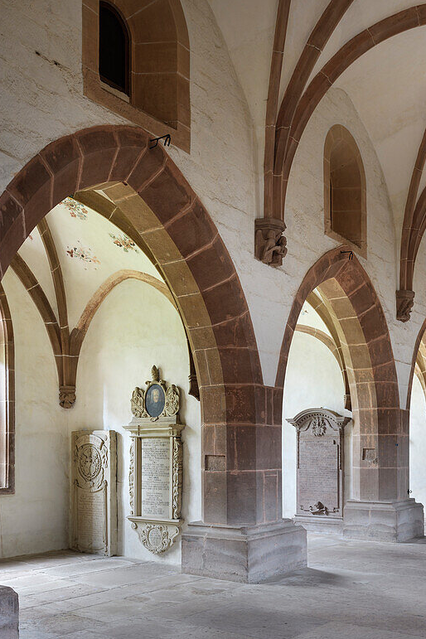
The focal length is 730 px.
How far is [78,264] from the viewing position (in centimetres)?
1036

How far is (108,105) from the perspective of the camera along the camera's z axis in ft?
18.1

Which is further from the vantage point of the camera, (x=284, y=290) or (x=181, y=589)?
(x=284, y=290)

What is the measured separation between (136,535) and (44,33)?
6.65 m

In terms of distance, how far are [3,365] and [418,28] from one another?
6686 millimetres

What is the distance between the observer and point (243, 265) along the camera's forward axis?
22.6ft

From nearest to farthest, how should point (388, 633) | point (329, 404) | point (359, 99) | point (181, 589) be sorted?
point (388, 633), point (181, 589), point (359, 99), point (329, 404)

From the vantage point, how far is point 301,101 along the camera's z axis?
287 inches

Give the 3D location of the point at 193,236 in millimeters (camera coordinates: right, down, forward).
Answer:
(-169, -725, 6477)

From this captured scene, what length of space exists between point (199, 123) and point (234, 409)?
2617 millimetres

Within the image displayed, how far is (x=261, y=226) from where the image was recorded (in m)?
7.07

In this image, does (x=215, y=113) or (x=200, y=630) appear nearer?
(x=200, y=630)

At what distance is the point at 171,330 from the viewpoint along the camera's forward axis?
9.73 metres

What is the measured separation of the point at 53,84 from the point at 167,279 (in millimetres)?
2306

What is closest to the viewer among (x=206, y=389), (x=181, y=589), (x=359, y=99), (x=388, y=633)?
(x=388, y=633)

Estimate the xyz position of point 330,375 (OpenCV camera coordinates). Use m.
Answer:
(1.88, 0.89, 11.58)

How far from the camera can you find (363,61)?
28.1ft

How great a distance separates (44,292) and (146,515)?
137 inches

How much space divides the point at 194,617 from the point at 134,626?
45 centimetres

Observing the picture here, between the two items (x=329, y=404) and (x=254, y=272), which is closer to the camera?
(x=254, y=272)

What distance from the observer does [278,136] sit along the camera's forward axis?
721cm

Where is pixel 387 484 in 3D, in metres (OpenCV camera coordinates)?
(2.31, 2.18, 9.47)

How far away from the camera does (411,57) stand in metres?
8.62
